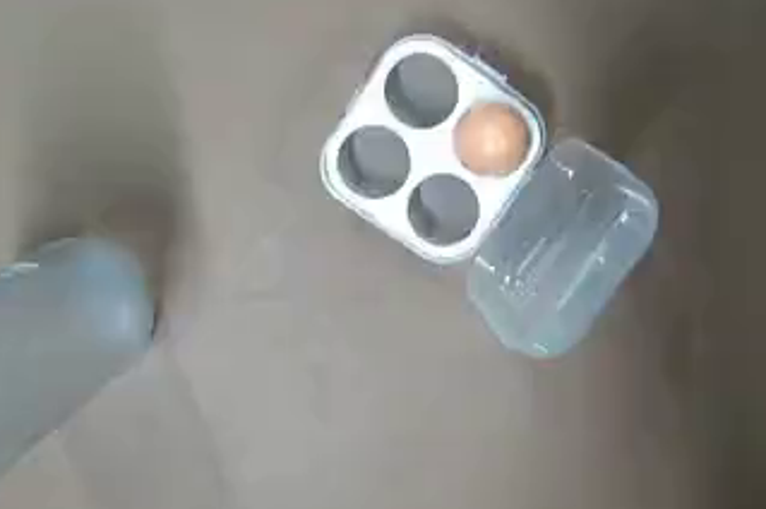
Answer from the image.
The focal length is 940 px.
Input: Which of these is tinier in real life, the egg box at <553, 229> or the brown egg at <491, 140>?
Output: the brown egg
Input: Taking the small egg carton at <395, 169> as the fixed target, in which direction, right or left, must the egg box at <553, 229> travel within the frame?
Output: left
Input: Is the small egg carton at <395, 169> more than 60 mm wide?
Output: yes
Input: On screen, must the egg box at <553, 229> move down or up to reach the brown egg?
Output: up
